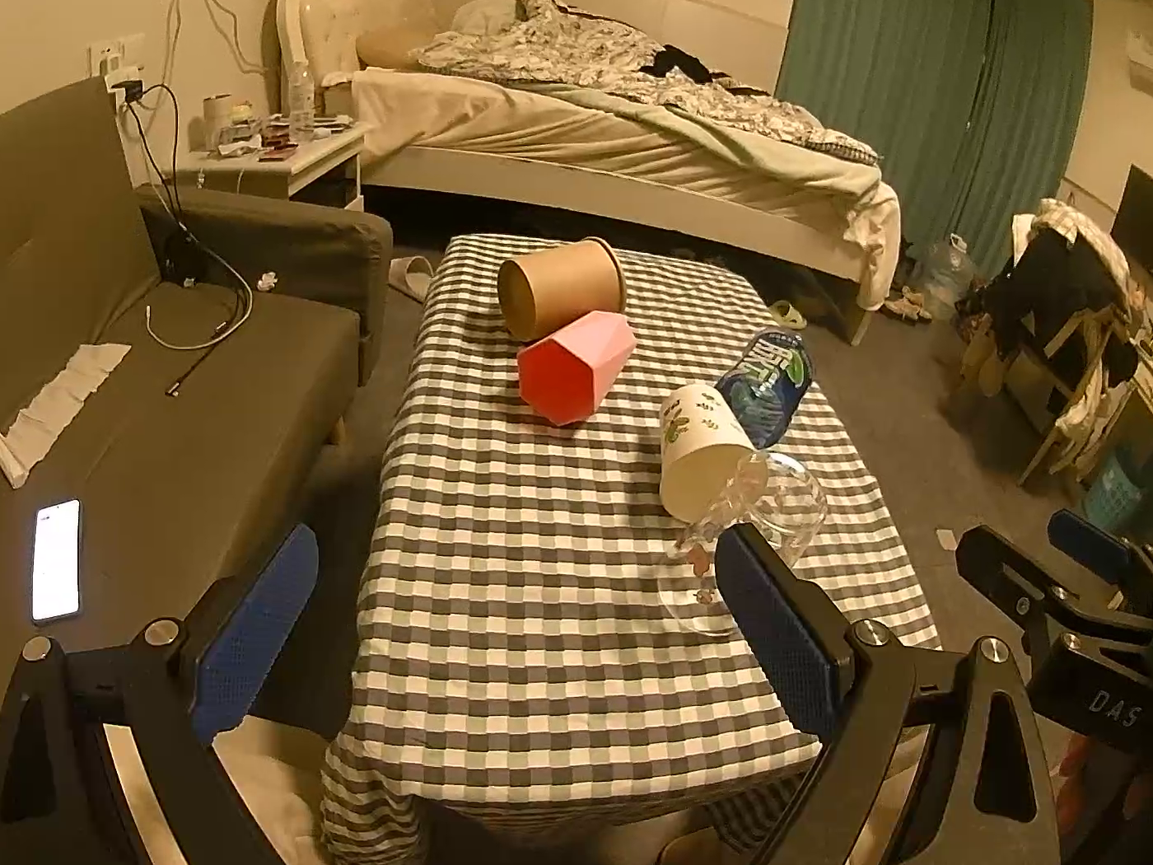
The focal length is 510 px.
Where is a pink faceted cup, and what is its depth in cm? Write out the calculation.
Location: (575, 369)
Edge pixels: (559, 330), (599, 405)
Size in pixels = √((599 - 559)² + (405 - 330)²) = 85 px
True size ≈ 5.9 cm
Depth = focal length × true size / size in pixels = 510 × 5.9 / 85 = 35.4 cm
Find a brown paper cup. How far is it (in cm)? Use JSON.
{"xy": [563, 294], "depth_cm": 41.0}
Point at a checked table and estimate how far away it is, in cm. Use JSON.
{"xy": [534, 603], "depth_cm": 26.3}
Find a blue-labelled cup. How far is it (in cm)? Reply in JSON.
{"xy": [766, 381], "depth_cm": 33.9}
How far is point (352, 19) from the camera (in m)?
1.393
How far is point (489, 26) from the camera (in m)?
1.577
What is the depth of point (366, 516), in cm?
87.1
